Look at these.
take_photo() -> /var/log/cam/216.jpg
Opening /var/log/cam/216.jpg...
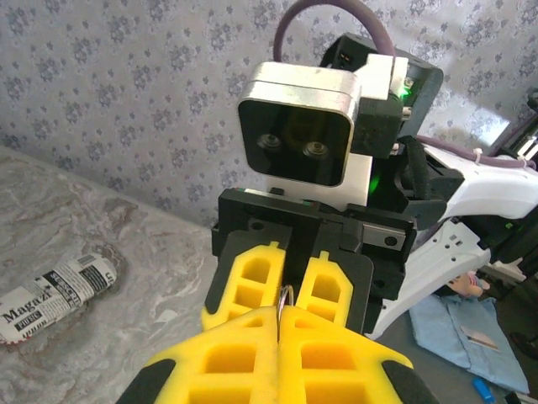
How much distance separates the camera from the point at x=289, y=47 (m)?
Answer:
roughly 0.593 meters
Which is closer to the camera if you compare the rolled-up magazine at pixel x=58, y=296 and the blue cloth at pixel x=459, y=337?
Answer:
the rolled-up magazine
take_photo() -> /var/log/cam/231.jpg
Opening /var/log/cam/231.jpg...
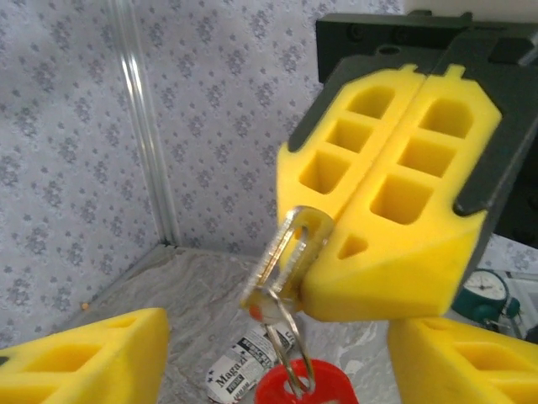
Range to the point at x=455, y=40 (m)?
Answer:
roughly 0.086 meters
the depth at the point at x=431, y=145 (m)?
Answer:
roughly 0.073 meters
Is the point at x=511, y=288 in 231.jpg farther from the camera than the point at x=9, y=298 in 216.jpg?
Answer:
yes
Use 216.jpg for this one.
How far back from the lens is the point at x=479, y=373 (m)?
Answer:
roughly 0.689 meters
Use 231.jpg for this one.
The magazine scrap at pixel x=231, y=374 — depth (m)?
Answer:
roughly 0.453 meters
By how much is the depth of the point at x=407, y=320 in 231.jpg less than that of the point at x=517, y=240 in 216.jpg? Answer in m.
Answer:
0.313 meters
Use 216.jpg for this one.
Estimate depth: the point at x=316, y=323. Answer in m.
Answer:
roughly 0.079 meters
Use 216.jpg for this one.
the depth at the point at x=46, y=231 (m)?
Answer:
roughly 0.530 meters
